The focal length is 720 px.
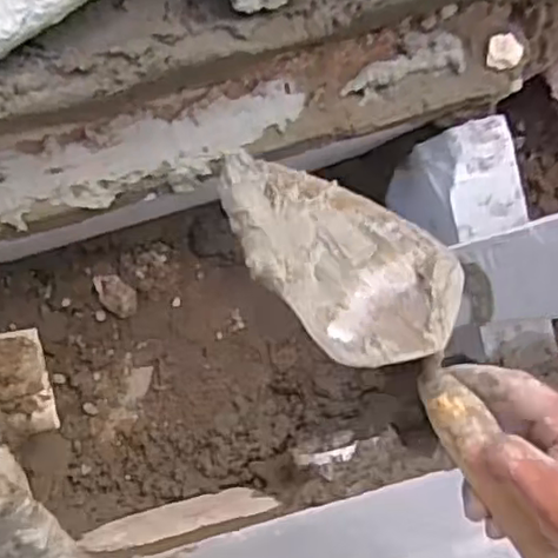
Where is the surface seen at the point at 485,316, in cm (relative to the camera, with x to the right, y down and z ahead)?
(17.7, 3.6, 66.1)

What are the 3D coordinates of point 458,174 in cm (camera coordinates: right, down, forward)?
(17.8, -10.0, 79.2)

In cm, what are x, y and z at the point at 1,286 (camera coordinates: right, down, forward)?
(-34.0, 0.9, 86.3)

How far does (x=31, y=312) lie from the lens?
2.875ft

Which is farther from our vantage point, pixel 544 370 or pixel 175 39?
pixel 544 370

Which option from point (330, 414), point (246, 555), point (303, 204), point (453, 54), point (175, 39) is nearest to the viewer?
point (303, 204)

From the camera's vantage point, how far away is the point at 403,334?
39.7 centimetres

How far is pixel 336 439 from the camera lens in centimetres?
87.9

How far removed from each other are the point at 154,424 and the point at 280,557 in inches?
16.43

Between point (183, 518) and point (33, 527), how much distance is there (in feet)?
1.738

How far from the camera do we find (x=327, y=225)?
43.2 cm

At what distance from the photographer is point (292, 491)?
0.771 metres

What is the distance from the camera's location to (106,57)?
2.119 ft

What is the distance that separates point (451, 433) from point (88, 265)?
2.083ft

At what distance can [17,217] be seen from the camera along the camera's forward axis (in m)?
0.679

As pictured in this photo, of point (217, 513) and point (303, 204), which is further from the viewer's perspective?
point (217, 513)

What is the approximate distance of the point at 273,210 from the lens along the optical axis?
0.435m

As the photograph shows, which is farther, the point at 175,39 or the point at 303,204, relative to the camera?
the point at 175,39

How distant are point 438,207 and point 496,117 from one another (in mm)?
102

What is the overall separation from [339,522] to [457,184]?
0.370 m

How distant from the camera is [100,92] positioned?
0.648 m

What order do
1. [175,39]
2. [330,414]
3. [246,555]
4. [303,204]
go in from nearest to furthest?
[303,204] < [246,555] < [175,39] < [330,414]

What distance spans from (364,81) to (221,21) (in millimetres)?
154
